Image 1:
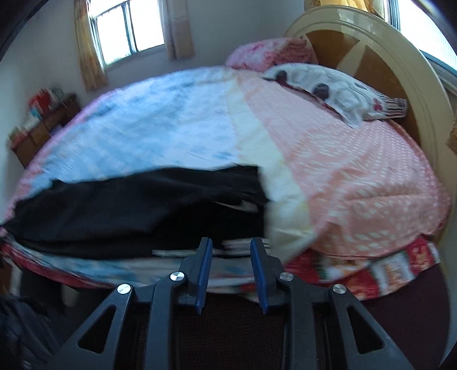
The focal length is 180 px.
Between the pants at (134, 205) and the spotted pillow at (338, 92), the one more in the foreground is the pants.
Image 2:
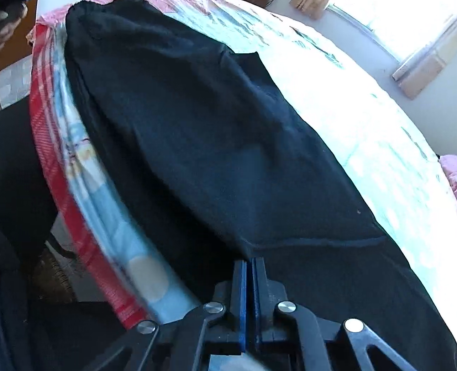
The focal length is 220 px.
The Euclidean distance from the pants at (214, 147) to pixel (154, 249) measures 9.0 centimeters.
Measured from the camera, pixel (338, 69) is 59.2 centimeters away.
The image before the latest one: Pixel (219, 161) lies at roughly 26.5 centimeters from the camera.
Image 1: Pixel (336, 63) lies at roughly 72.7 centimeters from the camera.
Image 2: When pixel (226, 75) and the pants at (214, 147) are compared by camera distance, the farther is pixel (226, 75).
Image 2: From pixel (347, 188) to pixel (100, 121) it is 23.5 centimeters.
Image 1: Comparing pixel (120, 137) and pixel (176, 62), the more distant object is pixel (176, 62).
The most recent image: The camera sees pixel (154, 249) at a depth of 12.6 centimeters.
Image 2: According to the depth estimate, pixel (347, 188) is 19.2 centimeters from the camera.
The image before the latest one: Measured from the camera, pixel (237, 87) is 67.2 centimeters away.
